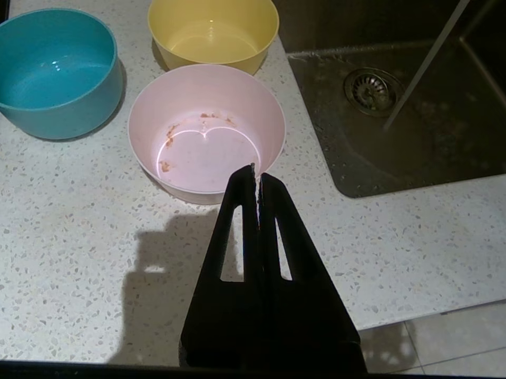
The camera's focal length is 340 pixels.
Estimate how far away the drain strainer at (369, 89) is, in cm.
62.6
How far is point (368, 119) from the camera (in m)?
0.625
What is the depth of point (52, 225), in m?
0.276
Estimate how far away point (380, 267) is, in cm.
27.3
